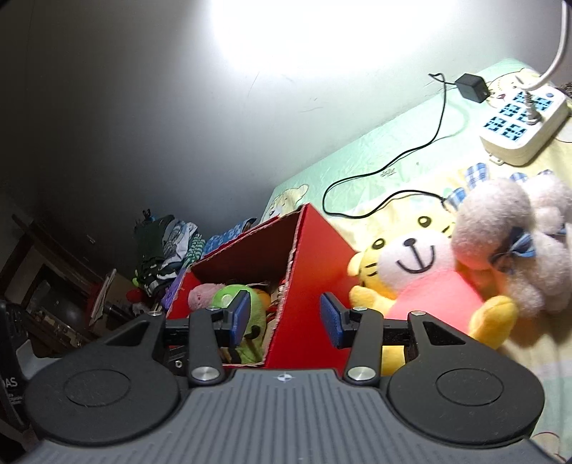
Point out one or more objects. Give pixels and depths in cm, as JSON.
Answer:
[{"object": "box wall", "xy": [315, 257], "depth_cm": 27.6}, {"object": "tiger plush", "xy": [422, 282], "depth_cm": 20.1}]

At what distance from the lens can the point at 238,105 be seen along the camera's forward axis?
24.93 inches

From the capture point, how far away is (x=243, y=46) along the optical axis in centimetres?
50.6

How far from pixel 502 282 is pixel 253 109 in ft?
2.126

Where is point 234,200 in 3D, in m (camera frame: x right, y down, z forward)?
(-0.178, -0.106, 0.904)

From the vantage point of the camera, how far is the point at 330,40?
1.511 feet

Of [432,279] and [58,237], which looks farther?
[58,237]

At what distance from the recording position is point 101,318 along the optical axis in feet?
3.400

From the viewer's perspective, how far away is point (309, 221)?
291 mm

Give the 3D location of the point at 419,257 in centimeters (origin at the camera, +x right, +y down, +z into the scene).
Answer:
(11.6, 2.4, 21.2)

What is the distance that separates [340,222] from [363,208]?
0.048m

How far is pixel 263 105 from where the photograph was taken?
2.031ft

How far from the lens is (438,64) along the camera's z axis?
1.392ft

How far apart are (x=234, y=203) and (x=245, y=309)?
828 mm

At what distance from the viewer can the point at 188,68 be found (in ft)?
1.867

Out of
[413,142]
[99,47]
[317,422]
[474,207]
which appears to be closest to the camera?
[317,422]

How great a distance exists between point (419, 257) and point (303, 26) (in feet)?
1.723

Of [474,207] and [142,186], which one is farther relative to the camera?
[142,186]
